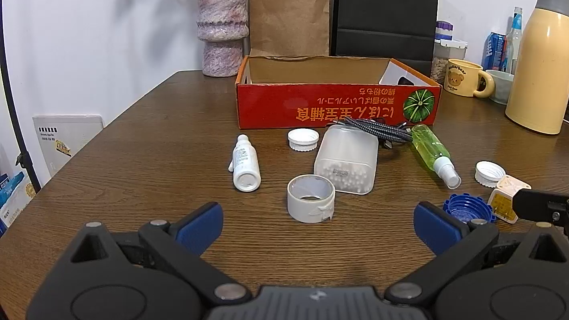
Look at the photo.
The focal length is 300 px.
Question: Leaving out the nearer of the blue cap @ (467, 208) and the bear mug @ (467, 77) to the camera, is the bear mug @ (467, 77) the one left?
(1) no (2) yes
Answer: 2

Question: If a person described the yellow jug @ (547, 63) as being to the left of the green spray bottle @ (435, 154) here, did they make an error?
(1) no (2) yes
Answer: 2

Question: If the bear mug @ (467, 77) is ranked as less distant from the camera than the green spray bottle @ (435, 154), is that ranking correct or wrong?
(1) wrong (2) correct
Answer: 1

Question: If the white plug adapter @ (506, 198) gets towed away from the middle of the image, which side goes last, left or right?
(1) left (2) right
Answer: 1

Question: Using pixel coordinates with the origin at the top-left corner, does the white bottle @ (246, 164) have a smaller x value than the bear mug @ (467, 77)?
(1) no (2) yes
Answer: 2

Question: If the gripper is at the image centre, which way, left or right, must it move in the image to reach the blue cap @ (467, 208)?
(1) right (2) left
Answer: 1

